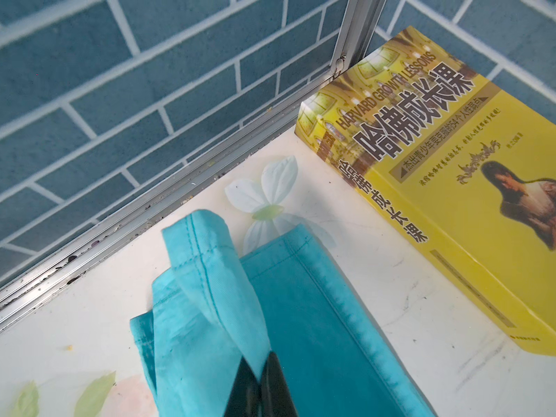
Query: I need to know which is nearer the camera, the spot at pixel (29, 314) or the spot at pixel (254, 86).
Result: The spot at pixel (29, 314)
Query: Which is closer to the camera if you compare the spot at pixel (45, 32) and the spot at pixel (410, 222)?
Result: The spot at pixel (45, 32)
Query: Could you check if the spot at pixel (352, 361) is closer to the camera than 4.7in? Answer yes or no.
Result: No
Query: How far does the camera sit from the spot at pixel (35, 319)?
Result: 7.2in
